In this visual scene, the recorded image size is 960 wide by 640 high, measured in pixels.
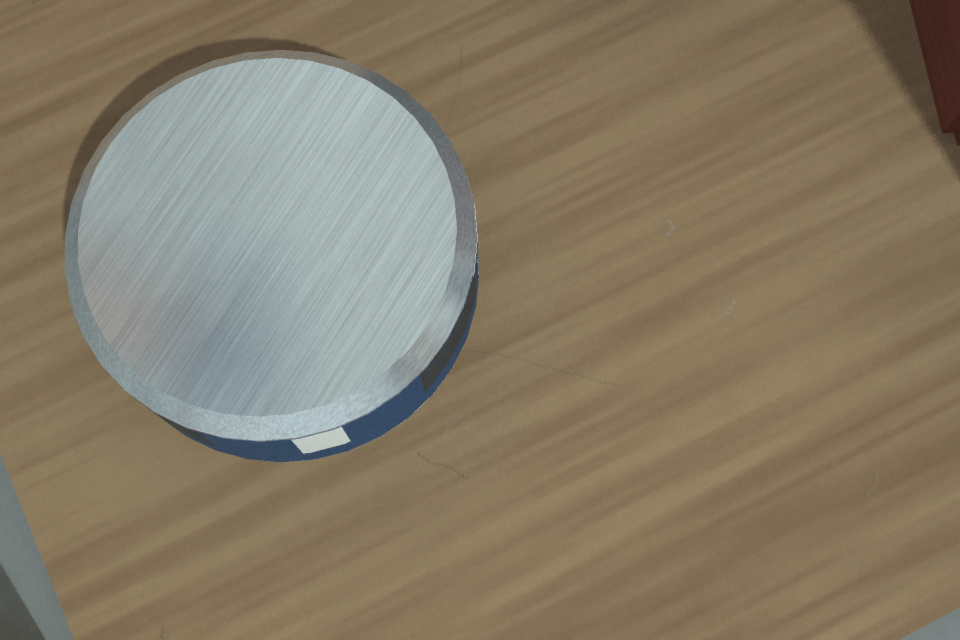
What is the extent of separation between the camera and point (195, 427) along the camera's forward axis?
24.4 cm

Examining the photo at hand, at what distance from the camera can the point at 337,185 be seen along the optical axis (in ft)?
0.83

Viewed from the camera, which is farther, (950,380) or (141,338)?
(950,380)

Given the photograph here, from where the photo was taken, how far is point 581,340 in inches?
11.02

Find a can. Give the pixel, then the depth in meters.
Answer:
(275, 255), 0.249 meters

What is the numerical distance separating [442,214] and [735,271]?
0.07 metres

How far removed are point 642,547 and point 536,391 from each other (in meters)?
0.04

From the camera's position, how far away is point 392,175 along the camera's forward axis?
254 mm

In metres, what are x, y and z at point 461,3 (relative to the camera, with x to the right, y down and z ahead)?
(-0.005, -0.078, 0.303)

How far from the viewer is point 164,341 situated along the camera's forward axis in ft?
0.80

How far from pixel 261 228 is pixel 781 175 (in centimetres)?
12.3

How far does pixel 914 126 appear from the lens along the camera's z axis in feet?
0.96

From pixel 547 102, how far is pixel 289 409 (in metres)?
0.10

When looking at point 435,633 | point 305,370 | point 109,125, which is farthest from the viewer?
point 109,125

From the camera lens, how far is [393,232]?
250 mm

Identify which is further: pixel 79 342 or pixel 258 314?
pixel 79 342

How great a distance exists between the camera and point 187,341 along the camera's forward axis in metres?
0.24

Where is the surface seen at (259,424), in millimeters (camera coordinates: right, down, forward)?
(-43, 20, 241)
